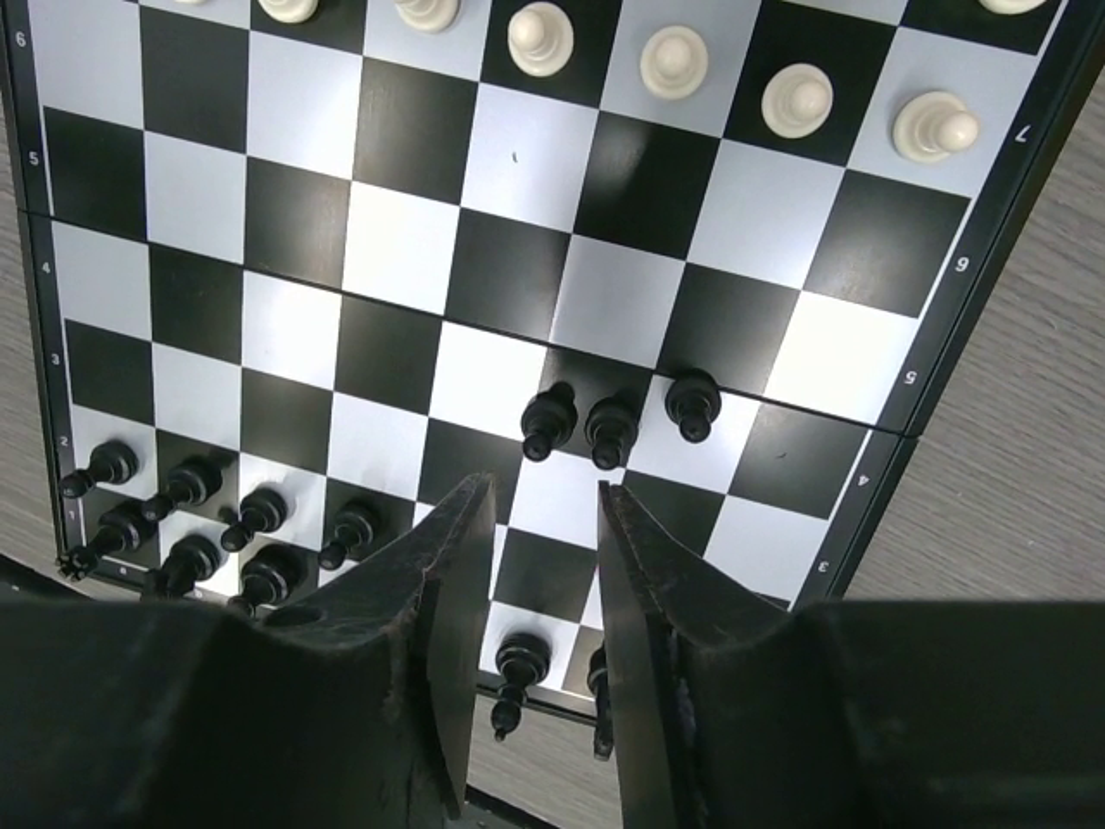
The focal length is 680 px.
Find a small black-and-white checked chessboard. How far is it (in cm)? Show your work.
Pixel: (323, 240)
Opposite edges: (42, 354), (943, 354)
Span in pixels = 943 - 42 = 901 px
Actual span: about 27.9 cm
Depth = focal length * actual span / span in pixels = 680 * 27.9 / 901 = 21.1 cm
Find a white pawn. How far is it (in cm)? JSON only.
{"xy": [938, 128], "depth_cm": 14.2}
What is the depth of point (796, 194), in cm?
16.9
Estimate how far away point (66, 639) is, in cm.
3.3
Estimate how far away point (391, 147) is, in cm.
18.0
